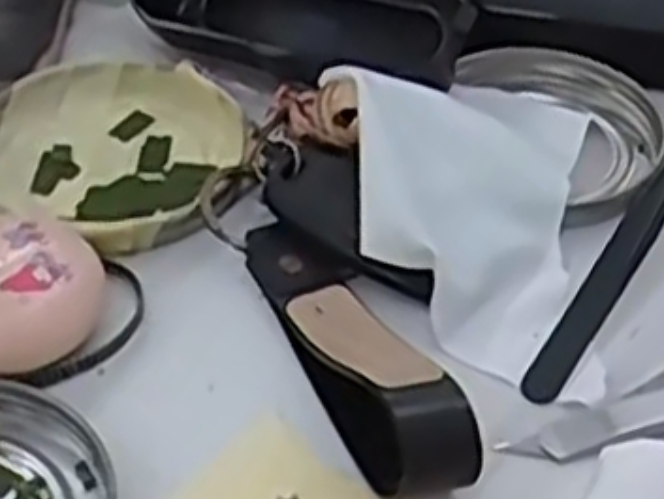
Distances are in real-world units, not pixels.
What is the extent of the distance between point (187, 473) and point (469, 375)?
0.249 ft

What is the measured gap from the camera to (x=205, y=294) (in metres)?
0.337

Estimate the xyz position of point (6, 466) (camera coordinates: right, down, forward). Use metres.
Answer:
(-0.076, 0.051, 0.295)

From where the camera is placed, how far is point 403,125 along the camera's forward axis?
1.155ft

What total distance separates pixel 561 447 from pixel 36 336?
130mm

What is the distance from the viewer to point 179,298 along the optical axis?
337 mm

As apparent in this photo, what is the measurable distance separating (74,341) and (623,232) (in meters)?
0.158

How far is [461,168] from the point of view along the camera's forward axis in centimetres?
35.1

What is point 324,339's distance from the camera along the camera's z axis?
1.020 feet

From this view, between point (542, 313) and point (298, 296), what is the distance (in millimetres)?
66

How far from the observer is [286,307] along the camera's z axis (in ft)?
1.072

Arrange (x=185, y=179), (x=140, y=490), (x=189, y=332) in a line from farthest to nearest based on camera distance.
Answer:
(x=185, y=179) > (x=189, y=332) > (x=140, y=490)

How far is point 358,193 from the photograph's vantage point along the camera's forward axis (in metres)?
0.339

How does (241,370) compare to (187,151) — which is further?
(187,151)

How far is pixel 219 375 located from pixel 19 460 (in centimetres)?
5.2

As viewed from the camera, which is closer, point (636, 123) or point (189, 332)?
point (189, 332)

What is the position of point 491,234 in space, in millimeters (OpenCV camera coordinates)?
(44, -4, 338)

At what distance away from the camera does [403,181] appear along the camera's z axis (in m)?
0.336

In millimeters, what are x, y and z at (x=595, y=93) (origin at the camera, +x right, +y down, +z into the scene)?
(87, -52, 404)

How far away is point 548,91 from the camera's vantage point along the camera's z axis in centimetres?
40.5

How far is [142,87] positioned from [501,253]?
0.436 ft

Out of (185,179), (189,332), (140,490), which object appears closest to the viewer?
(140,490)

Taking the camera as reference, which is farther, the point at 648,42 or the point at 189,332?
the point at 648,42
